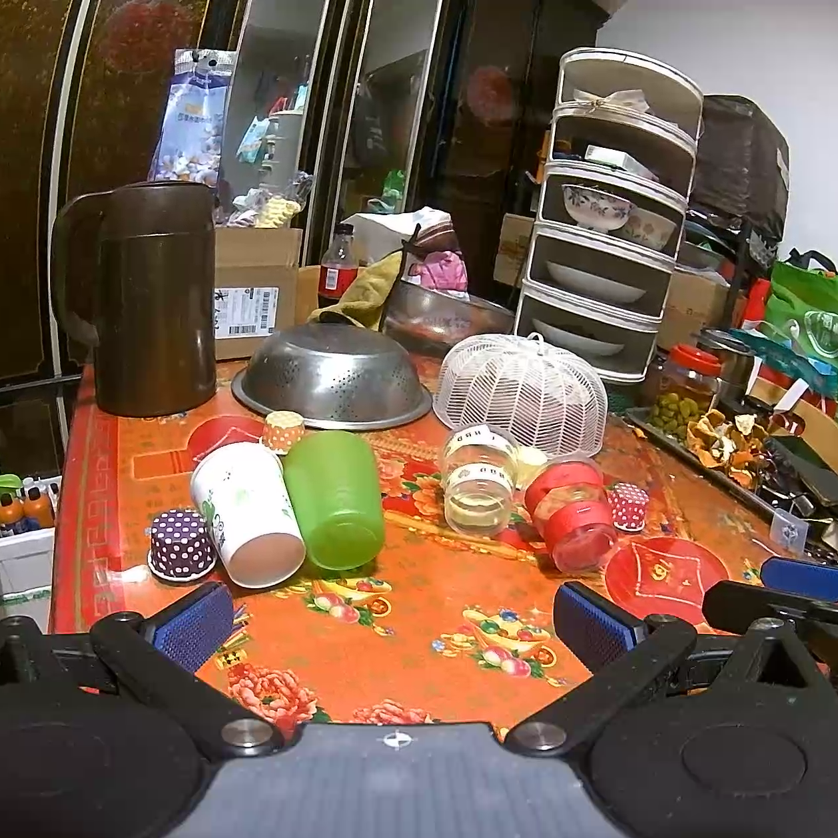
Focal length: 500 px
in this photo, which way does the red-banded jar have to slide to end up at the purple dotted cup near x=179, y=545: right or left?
Left
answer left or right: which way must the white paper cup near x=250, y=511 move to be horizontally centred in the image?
Right
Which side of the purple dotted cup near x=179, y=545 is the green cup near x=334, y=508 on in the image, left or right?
Right
